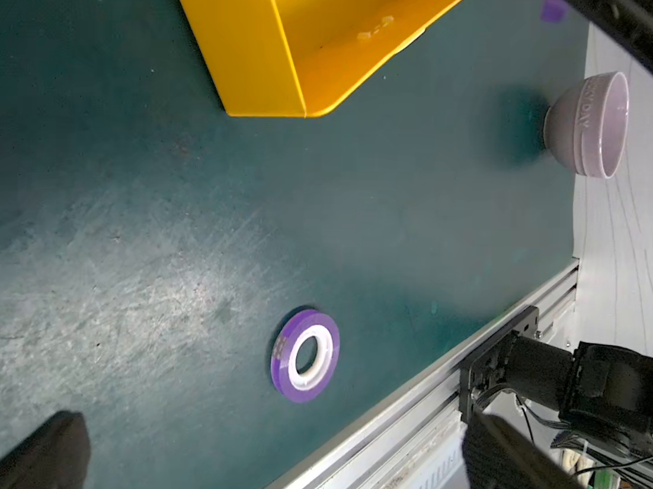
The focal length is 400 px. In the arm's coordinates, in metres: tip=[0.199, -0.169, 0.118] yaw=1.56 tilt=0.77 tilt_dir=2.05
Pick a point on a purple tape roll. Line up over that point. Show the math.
Purple tape roll: at (301, 385)
Where the gripper would land: (122, 309)
Error right in the image ≈ 0.106 m
Error up in the image ≈ -0.072 m
Image right, in the arm's axes = (cos(yaw), sin(yaw)) = (cos(1.56), sin(1.56)) = (0.011, 1.000)
Image up, in the arm's axes = (-sin(yaw), cos(yaw)) = (-1.000, 0.011)
Move = error right × image right + error up × image up = 0.106 × (0.011, 1.000) + (-0.072) × (-1.000, 0.011) = (0.073, 0.105) m
Target = tip + move = (0.199, -0.169) + (0.073, 0.105) = (0.272, -0.064) m
Distance to move = √(0.073² + 0.105²) = 0.128 m
Lined up to begin with (within 0.02 m)? 0.128 ≥ 0.02, so no
